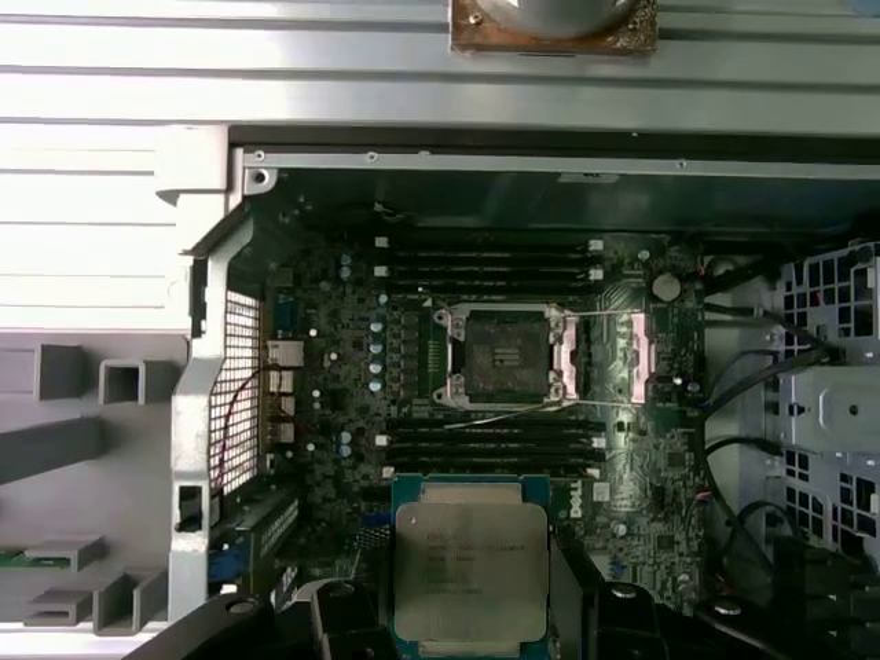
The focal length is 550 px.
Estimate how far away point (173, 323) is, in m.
0.404
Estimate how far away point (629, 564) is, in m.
0.383
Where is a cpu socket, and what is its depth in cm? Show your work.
Position in the image: (509, 349)
Edge pixels: (447, 357), (572, 357)
Size in the image = 572 - 447 = 125 px
Physical size ≈ 8.7 cm
Distance from the camera = focal length × physical size / size in the image = 550 × 8.7 / 125 = 38.3 cm
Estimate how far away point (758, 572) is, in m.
0.375
